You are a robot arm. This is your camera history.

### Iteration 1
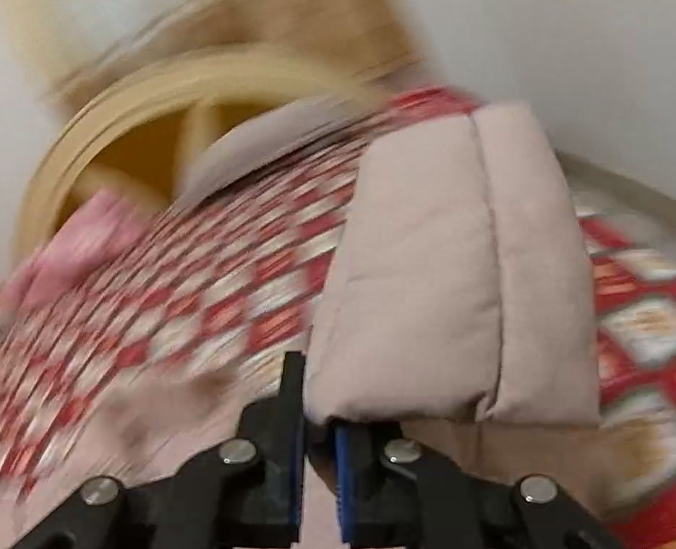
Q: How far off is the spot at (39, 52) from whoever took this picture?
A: 1.33 m.
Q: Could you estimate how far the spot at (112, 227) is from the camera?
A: 1.32 m.

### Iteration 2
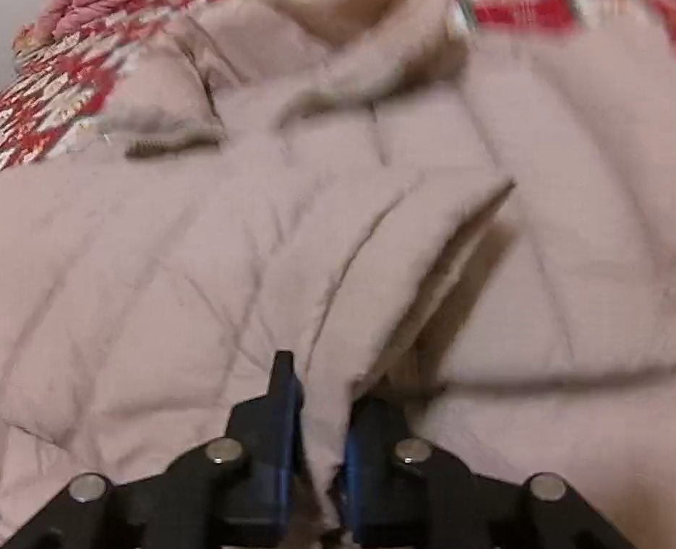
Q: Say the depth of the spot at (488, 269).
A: 0.15 m.
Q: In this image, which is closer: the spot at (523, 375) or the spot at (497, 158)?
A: The spot at (523, 375).
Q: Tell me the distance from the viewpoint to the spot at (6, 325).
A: 0.20 m.
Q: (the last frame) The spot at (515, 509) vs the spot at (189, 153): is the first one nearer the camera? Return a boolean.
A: True
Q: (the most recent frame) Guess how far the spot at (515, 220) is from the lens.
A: 0.16 m.

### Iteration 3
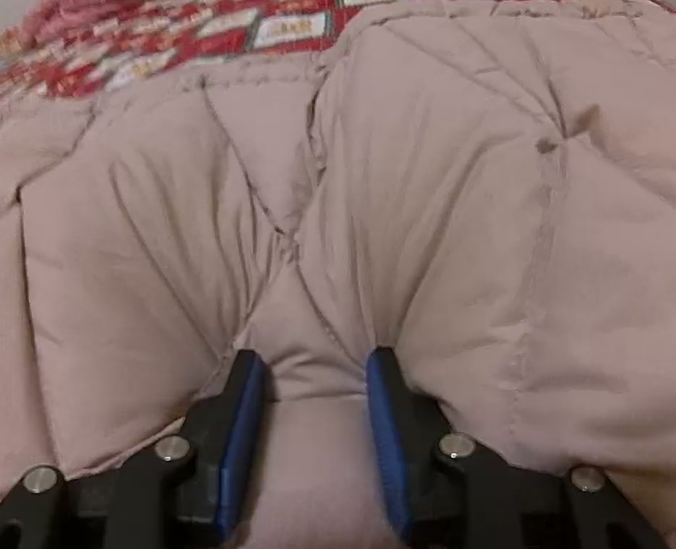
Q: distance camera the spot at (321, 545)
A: 0.07 m.
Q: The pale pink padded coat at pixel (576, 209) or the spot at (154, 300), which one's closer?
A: The pale pink padded coat at pixel (576, 209).
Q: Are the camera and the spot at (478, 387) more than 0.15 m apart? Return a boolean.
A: False
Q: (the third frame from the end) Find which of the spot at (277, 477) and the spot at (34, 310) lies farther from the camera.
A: The spot at (34, 310).

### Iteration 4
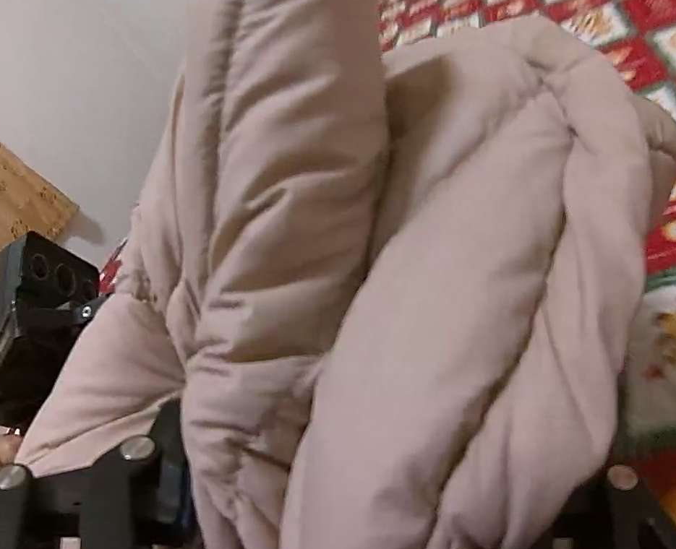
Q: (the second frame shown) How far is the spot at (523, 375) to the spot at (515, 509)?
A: 0.06 m.
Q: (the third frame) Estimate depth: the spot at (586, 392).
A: 0.08 m.
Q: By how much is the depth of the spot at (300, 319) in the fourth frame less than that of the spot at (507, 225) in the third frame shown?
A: 0.03 m.
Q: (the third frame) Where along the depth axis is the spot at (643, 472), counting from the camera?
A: 0.07 m.
